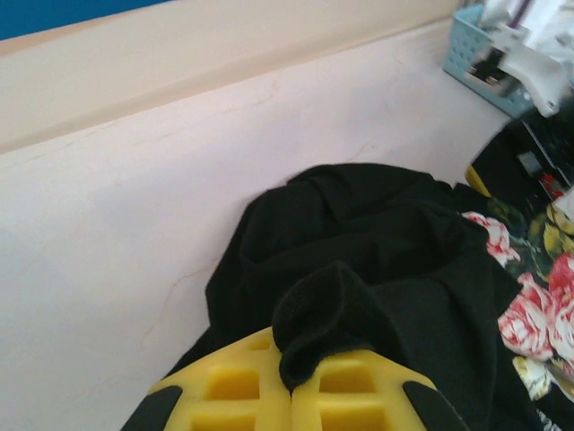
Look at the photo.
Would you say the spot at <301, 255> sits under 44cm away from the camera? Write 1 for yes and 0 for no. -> 1
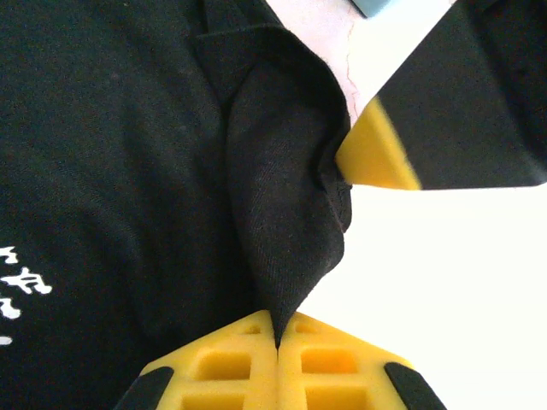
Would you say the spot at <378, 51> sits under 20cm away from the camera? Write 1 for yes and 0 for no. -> 0
